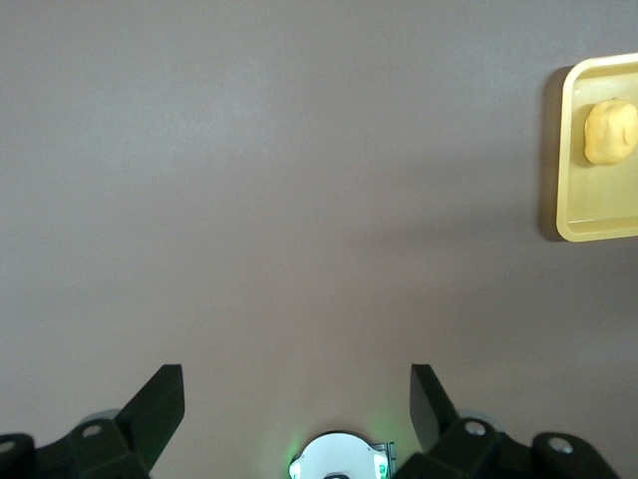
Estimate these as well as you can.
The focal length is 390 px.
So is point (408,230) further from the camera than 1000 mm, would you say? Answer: no
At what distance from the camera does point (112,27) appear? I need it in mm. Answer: 553 mm
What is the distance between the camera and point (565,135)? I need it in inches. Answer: 22.0 in
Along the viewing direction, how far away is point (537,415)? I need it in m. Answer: 0.698 m
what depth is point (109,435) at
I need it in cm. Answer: 10.2 cm
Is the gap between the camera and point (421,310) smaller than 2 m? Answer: yes
